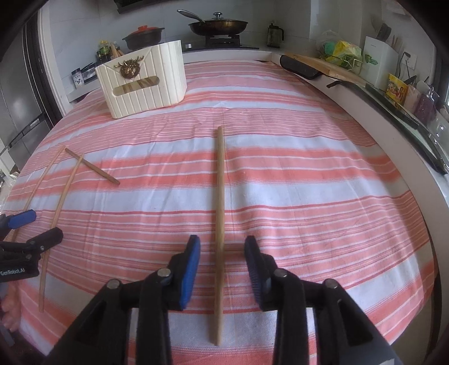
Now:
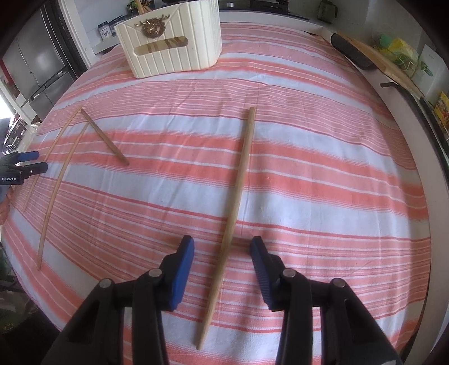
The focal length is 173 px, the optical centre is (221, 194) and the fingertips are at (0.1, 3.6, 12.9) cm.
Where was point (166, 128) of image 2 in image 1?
[149, 152]
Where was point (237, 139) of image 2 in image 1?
[212, 151]
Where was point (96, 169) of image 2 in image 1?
[87, 193]
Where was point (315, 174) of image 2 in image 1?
[283, 164]
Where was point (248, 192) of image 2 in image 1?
[230, 187]
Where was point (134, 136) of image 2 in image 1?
[121, 163]
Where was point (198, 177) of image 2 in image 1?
[184, 184]
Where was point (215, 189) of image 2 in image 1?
[200, 190]
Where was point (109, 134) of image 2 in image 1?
[97, 164]
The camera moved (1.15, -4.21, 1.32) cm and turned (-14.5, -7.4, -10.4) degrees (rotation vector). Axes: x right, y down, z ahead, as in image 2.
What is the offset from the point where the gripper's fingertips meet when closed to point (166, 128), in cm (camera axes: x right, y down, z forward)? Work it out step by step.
Match in image 1: (149, 152)
Lens distortion: small
Without the rotation = (149, 152) rotated by (14.5, 7.4, 10.4) degrees = (181, 93)
Parallax in y = 93 - 128 = -35 px
Pixels from centre = 93 - 194 = -101 px
Depth = (focal length * move down - pixels from centre * move ahead) / parallax = (173 * (-4.21) - (-101) * 1.32) / (-35) = (-728.33 - (-133.32)) / (-35) = -595.01 / (-35) = 17.0 cm
Right of the camera: about -6.0 cm
Down from the camera: about -7.1 cm
Offset = (right, down, depth) - fingertips = (-6.0, -7.1, 17.0) - (0.1, 3.6, 12.9) = (-6.1, -10.7, 4.1) cm
Between the fingers? no
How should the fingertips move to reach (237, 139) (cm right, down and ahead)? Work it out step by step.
Match in image 1: (212, 151)
Lens distortion: small
Without the rotation = (212, 151) rotated by (14.5, 7.4, 10.4) degrees = (248, 101)
Parallax in y = 101 - 139 = -38 px
Pixels from centre = 101 - 194 = -93 px
Depth = (focal length * move down - pixels from centre * move ahead) / parallax = (173 * (-4.21) - (-93) * 1.32) / (-38) = (-728.33 - (-122.76)) / (-38) = -605.57 / (-38) = 15.9 cm
Right of the camera: about 1.5 cm
Down from the camera: about -5.3 cm
Offset = (right, down, depth) - fingertips = (1.5, -5.3, 15.9) - (0.1, 3.6, 12.9) = (1.4, -8.9, 3.0) cm
Between the fingers? no
